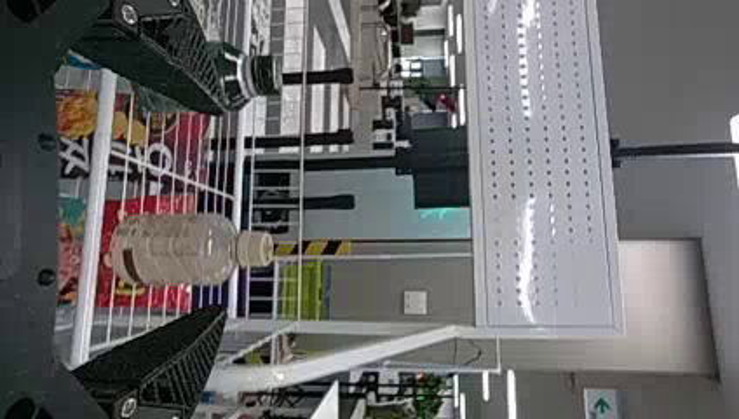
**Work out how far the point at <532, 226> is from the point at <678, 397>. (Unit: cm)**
~201.0 centimetres

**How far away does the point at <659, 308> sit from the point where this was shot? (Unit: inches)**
~66.4 inches

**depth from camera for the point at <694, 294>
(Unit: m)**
~1.676 metres

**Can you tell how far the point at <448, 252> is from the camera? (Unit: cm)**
~189.6 centimetres

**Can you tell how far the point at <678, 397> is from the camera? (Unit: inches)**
~71.2 inches

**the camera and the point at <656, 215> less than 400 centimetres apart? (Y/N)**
Y

